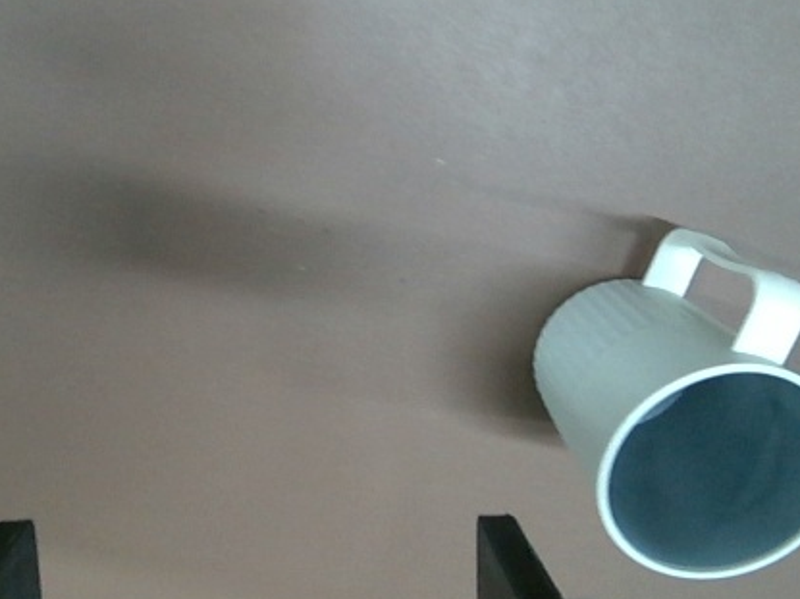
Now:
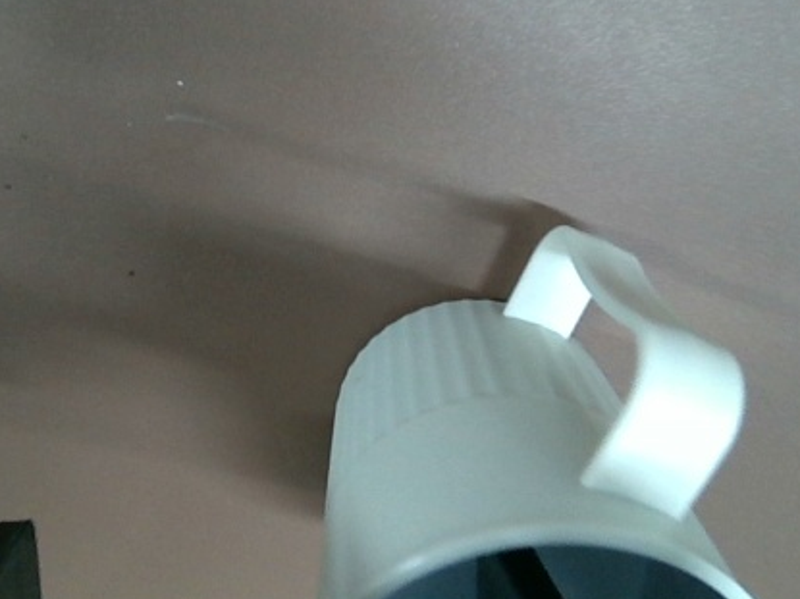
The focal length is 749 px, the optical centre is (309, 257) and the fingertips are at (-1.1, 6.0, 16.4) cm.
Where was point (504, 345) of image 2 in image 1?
[654, 299]
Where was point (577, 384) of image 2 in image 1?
[701, 316]
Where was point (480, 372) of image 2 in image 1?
[648, 312]
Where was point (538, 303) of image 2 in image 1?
[664, 276]
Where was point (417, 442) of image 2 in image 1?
[629, 348]
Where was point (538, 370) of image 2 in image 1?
[679, 309]
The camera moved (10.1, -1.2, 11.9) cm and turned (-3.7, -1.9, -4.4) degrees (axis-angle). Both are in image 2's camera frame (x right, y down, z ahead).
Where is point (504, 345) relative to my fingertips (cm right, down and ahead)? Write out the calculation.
Same point in image 1: (654, 299)
Lens distortion: small
With the camera's turn undone = (654, 299) rotated by (3.7, 1.9, 4.4) degrees = (681, 279)
Parallax in x = 681 - 504 = 177 px
Pixels from centre = 681 - 309 = 372 px
Depth = (focal length · move right - pixels from centre · move ahead) / parallax = (749 · 10.1 - 372 · 11.9) / 177 = (7564.9 - 4426.8) / 177 = 3138.1 / 177 = 17.7 cm
Right of the camera = (x - centre x) · depth / focal length = (504 - 309) · 17.7 / 749 = 4.6 cm
Down from the camera = (y - centre y) · depth / focal length = (345 - 257) · 17.7 / 749 = 2.1 cm
From the fingertips = (right, down, depth) - fingertips = (4.6, 2.1, 17.7) - (-1.1, 6.0, 16.4) = (5.7, -3.9, 1.3) cm
Is that point where the fingertips would close? no
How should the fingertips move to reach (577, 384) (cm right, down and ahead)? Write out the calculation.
Same point in image 1: (701, 316)
Lens distortion: small
With the camera's turn undone = (701, 316) rotated by (3.7, 1.9, 4.4) degrees = (727, 299)
Parallax in x = 727 - 577 = 150 px
Pixels from centre = 727 - 309 = 418 px
Depth = (focal length · move right - pixels from centre · move ahead) / parallax = (749 · 10.1 - 418 · 11.9) / 150 = (7564.9 - 4974.2) / 150 = 2590.7 / 150 = 17.3 cm
Right of the camera = (x - centre x) · depth / focal length = (577 - 309) · 17.3 / 749 = 6.2 cm
Down from the camera = (y - centre y) · depth / focal length = (384 - 257) · 17.3 / 749 = 2.9 cm
From the fingertips = (right, down, depth) - fingertips = (6.2, 2.9, 17.3) - (-1.1, 6.0, 16.4) = (7.3, -3.1, 0.9) cm
Is that point where the fingertips would close? no
